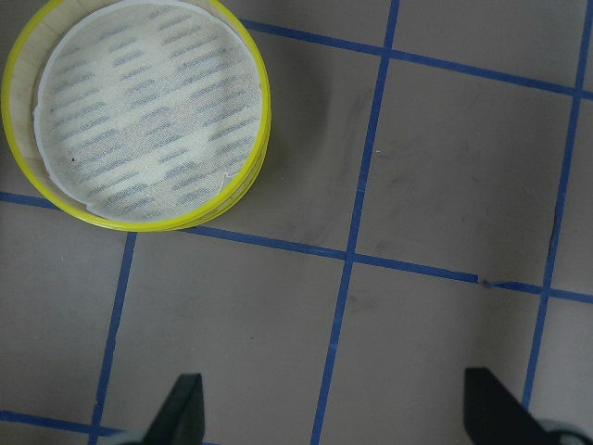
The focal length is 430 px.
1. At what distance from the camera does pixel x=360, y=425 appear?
Somewhere near 19.1 inches.
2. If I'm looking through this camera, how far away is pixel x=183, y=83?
15.4 inches.
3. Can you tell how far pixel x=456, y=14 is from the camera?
Depth: 19.4 inches.
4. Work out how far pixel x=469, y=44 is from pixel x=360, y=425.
Approximately 17.9 inches.
